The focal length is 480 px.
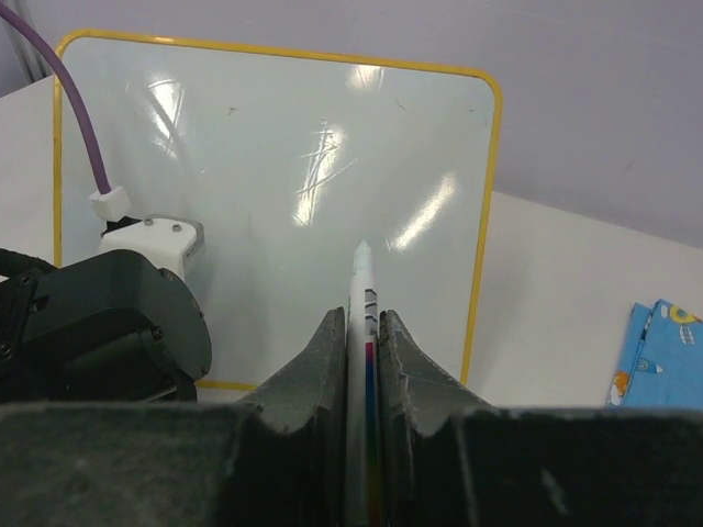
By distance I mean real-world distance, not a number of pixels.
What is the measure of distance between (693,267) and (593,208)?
149mm

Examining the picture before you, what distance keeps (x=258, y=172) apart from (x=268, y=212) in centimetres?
3.2

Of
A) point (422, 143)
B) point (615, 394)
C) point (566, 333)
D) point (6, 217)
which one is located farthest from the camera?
point (6, 217)

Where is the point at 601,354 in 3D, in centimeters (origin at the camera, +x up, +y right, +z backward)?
(-9.6, 26.5, -49.0)

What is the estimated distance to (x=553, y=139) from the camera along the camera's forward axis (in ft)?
2.087

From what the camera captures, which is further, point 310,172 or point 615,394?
point 615,394

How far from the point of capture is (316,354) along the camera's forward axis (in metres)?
0.104

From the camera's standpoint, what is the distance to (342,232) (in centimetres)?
36.7

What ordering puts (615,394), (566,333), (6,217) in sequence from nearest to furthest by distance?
(615,394)
(566,333)
(6,217)

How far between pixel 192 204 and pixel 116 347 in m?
0.207

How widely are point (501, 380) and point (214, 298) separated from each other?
0.280 meters

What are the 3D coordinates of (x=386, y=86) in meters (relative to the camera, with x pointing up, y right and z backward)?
(0.135, 0.027, -0.359)

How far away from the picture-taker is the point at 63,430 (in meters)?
0.034

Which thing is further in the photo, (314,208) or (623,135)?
(623,135)

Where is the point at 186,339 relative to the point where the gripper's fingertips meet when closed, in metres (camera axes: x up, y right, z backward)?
(-0.017, -0.079, -0.068)

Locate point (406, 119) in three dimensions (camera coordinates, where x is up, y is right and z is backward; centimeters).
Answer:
(11.0, 4.3, -36.1)

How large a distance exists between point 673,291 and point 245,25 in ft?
2.214

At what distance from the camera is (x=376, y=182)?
0.361 metres

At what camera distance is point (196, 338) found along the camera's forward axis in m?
0.227

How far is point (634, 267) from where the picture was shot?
595 millimetres

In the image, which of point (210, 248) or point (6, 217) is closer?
point (210, 248)

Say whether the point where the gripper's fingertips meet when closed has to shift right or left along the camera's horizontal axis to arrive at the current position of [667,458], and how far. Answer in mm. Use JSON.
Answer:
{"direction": "right", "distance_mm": 17}

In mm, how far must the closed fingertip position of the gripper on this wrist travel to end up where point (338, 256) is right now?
222

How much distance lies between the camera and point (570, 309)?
1.750ft

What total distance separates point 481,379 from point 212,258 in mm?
275

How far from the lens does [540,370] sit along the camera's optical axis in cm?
47.1

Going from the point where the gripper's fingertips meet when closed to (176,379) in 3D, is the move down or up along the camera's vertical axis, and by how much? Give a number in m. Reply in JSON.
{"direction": "down", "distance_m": 0.033}
